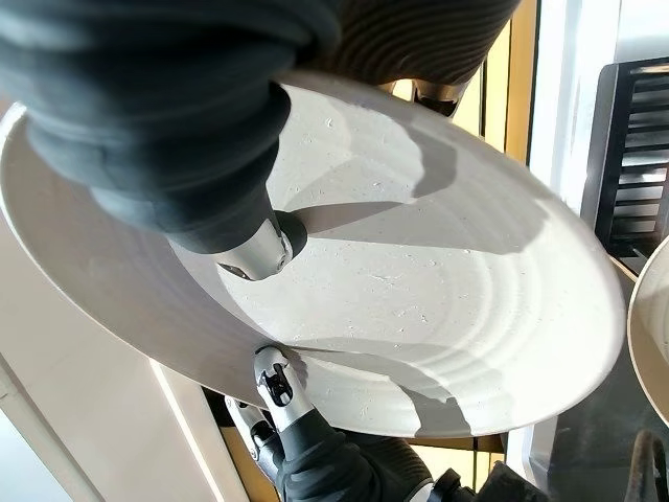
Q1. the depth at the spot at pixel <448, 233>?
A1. 12.2 centimeters

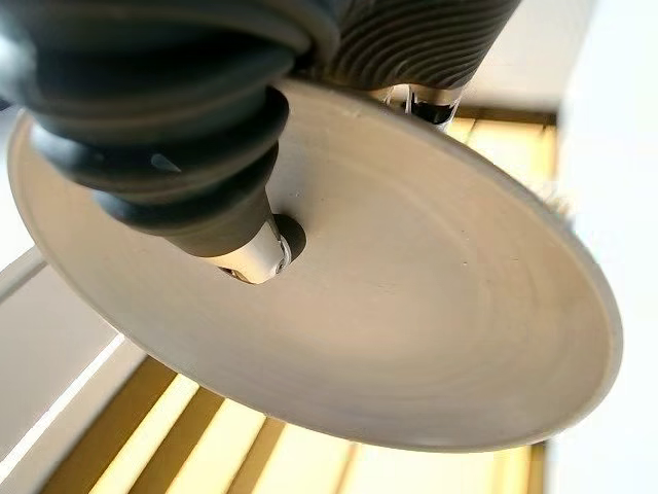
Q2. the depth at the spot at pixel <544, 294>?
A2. 10.1 centimeters

